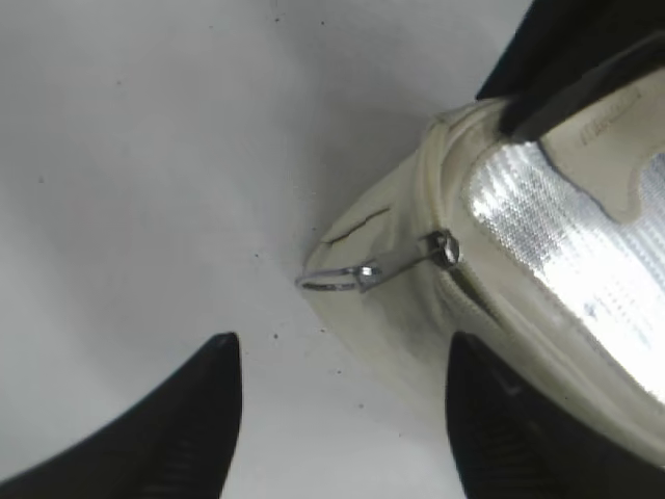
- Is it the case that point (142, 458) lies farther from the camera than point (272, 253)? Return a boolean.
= False
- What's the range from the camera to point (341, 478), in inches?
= 10.4
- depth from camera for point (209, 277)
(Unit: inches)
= 10.6
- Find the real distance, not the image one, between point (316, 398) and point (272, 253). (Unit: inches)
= 3.2
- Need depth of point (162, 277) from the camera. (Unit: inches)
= 10.3
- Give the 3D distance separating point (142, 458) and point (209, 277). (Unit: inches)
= 8.0
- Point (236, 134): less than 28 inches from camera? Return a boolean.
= True
